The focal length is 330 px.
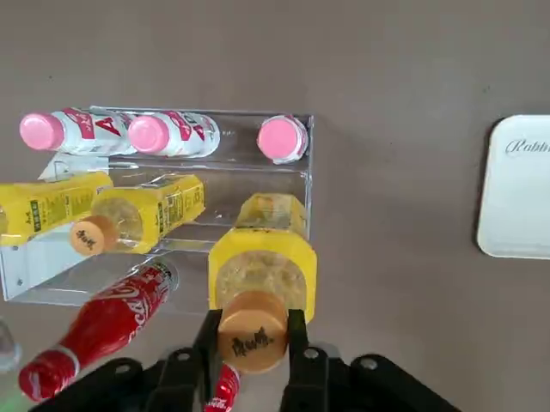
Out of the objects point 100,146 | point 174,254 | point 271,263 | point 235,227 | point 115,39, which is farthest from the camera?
point 115,39

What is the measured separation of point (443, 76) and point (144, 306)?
0.506 meters

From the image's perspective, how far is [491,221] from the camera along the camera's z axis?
0.526 m

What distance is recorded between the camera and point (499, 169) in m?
0.510

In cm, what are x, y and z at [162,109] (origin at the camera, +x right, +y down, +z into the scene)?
(-18.5, -16.0, 54.0)

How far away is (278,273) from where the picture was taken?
0.163 meters

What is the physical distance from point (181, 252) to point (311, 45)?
35.8cm

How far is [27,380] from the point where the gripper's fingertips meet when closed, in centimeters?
17.6

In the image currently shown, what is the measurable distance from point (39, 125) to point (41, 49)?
0.898 feet

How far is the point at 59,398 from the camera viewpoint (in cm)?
8.9

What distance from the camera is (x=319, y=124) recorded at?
0.523 m

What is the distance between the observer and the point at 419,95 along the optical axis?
19.75 inches

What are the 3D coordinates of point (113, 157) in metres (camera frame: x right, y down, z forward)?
(-0.270, -0.083, 0.551)

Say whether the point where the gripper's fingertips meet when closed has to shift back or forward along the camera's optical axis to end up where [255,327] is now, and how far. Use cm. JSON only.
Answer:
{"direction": "back", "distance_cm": 2.4}

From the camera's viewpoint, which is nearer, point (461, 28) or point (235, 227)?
point (235, 227)

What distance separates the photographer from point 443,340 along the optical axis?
1.886 feet

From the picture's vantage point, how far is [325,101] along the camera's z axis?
516mm

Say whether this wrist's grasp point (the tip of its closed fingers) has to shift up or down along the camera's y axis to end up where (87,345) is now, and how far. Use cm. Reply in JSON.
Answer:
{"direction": "down", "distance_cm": 5.0}

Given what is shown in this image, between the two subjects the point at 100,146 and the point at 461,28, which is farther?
the point at 461,28

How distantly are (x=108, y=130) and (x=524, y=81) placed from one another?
0.598 meters

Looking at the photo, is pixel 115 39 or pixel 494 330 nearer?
pixel 115 39

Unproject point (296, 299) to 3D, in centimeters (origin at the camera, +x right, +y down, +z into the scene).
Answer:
(1.0, 4.5, 16.1)

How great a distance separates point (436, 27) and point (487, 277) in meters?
0.402

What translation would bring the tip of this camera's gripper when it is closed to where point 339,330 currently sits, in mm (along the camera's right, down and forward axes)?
(120, 165, 433)

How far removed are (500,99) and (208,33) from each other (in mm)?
453

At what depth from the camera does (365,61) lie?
19.65 inches

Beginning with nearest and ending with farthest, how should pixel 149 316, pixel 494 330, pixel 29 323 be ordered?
pixel 149 316
pixel 494 330
pixel 29 323
